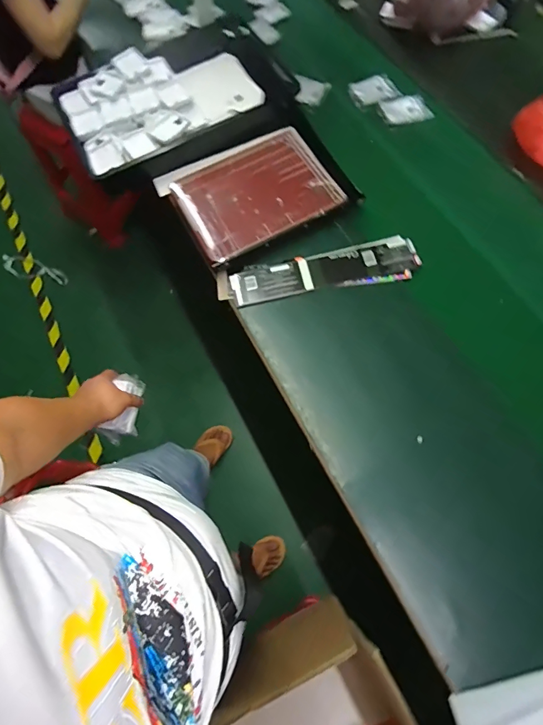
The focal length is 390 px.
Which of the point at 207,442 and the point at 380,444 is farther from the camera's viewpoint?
the point at 207,442

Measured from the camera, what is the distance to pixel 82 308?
1754 mm

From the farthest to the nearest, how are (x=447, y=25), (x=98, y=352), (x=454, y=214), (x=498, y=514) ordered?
(x=98, y=352)
(x=447, y=25)
(x=454, y=214)
(x=498, y=514)

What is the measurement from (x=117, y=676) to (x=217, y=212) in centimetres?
82.0

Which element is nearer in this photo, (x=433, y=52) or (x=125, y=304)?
(x=433, y=52)

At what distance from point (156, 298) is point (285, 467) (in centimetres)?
92.9

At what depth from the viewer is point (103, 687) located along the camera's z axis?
0.20 metres

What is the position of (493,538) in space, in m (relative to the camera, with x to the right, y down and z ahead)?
(0.449, 0.354, 0.795)

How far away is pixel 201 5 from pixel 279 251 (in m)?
0.77

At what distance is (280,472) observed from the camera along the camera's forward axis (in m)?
1.49

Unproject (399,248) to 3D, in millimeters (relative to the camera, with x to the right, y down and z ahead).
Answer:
(274, -243, 840)

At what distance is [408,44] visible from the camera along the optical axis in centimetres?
115.9

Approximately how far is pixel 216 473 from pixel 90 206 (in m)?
1.41

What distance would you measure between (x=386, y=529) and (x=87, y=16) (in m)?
1.75

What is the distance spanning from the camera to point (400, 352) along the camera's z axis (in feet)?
3.26

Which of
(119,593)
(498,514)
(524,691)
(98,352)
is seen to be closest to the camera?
(119,593)

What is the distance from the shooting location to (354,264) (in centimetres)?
84.4

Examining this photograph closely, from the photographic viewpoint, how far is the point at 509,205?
88.9cm

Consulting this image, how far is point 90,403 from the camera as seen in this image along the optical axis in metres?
0.60

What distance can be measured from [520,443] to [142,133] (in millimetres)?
1109

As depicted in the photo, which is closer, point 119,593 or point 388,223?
point 119,593

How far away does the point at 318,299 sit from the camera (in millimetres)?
998

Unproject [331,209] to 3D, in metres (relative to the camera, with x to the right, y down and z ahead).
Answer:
(0.131, -0.330, 0.852)
